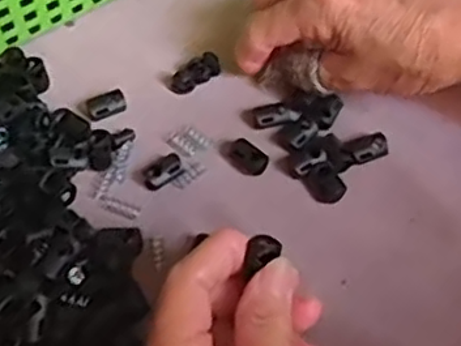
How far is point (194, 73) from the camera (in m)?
0.395
